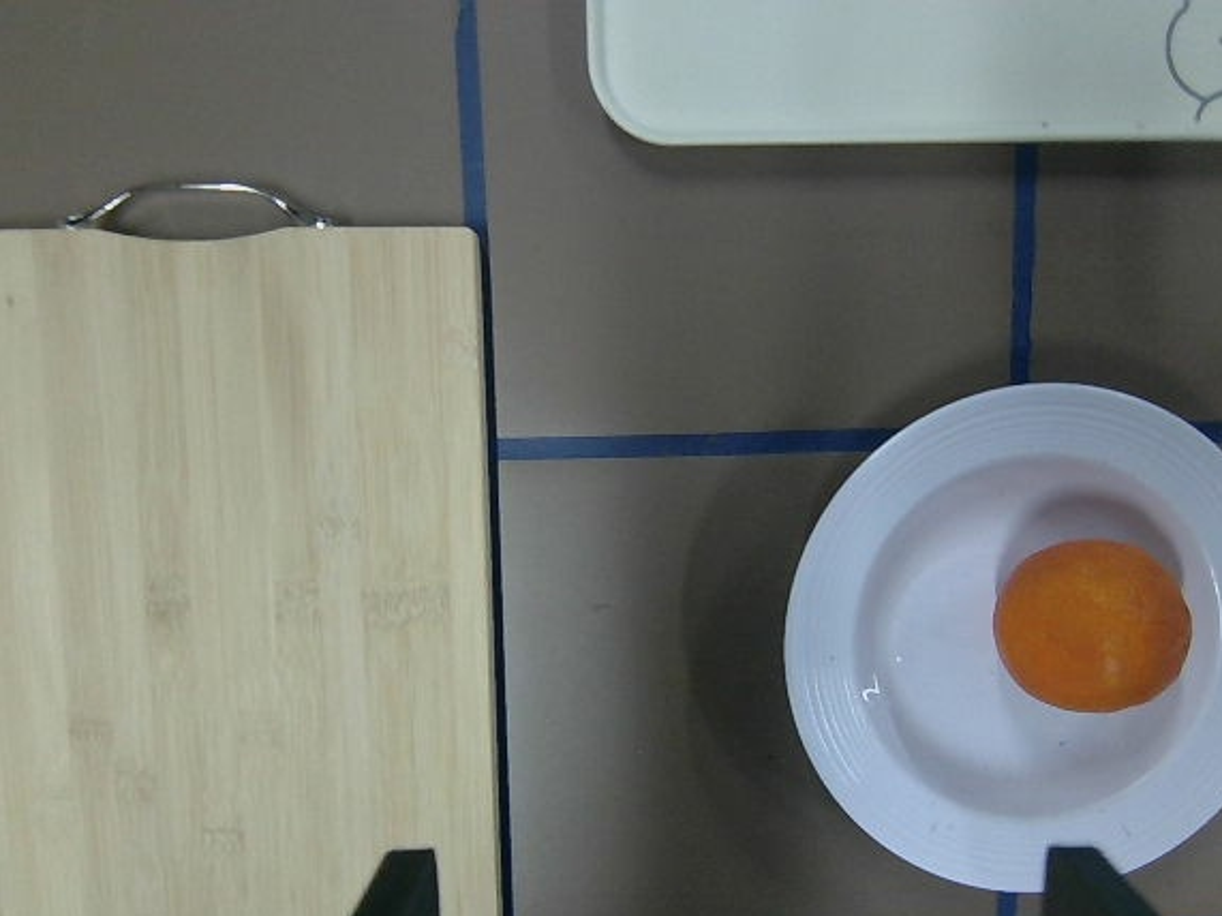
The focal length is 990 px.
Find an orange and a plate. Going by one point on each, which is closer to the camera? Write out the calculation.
Orange: at (1092, 615), depth ≈ 39.0 cm
Plate: at (970, 775), depth ≈ 45.3 cm
Depths: 39.0 < 45.3
Closer to the camera: orange
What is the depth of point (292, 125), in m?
0.423
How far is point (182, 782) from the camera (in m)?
0.444
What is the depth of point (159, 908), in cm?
45.0
